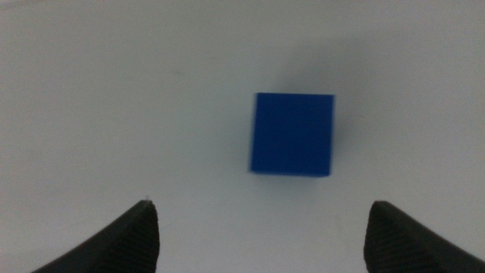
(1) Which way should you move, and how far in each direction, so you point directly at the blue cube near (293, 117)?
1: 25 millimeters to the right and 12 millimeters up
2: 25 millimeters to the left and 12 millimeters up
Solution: 1: 25 millimeters to the right and 12 millimeters up
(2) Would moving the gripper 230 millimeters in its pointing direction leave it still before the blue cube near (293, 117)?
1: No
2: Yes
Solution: 1: No
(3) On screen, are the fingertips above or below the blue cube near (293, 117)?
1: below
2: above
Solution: 1: below
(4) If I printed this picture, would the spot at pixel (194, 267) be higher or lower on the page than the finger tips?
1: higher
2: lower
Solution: 2: lower
